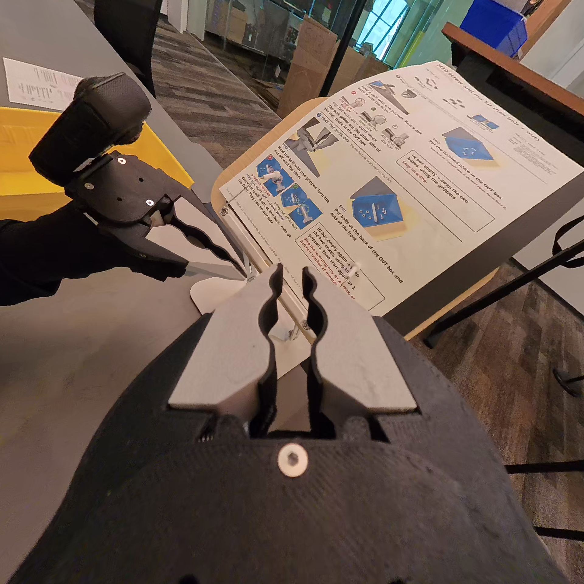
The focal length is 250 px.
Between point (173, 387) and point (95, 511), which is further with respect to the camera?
point (173, 387)

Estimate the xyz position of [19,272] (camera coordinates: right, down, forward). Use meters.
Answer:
(-0.257, -0.018, 0.231)

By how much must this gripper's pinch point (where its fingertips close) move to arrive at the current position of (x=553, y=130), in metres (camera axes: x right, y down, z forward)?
(1.044, -0.631, 0.828)

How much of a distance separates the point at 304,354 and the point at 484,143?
1.331 feet

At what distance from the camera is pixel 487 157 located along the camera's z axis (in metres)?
0.304

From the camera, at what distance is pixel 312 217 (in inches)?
12.56

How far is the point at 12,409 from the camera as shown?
0.889 ft

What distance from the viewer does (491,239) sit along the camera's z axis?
262 mm

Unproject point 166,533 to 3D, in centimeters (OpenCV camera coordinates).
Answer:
(-2.1, 4.0, 4.0)

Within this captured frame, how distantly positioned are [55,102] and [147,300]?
0.657 m

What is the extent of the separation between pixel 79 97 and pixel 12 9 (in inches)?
53.11

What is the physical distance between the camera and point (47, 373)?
30.1 centimetres

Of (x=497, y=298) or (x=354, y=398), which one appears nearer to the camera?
(x=354, y=398)

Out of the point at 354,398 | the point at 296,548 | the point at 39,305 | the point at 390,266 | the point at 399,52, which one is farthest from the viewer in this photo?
the point at 399,52

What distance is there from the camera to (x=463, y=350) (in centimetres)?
183.8

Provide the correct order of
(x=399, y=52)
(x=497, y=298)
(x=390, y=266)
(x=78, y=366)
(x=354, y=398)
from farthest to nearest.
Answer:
(x=399, y=52) → (x=497, y=298) → (x=78, y=366) → (x=390, y=266) → (x=354, y=398)

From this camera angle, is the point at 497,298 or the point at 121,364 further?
the point at 497,298

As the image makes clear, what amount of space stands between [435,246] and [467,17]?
1.445 m

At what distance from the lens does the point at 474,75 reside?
3.519 feet

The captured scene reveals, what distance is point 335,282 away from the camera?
0.962 feet

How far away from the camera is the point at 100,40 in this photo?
953 millimetres

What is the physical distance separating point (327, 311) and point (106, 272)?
44.6 cm

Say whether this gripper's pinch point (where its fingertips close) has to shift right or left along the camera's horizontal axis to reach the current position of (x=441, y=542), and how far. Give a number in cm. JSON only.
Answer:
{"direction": "right", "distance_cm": 2.4}

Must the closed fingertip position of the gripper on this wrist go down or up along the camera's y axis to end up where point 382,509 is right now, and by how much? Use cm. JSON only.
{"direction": "down", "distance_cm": 5.3}

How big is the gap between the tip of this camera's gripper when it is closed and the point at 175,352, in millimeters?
90

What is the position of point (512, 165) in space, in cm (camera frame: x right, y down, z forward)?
(27.0, -15.5, 30.0)

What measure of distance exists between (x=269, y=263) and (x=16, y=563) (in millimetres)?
364
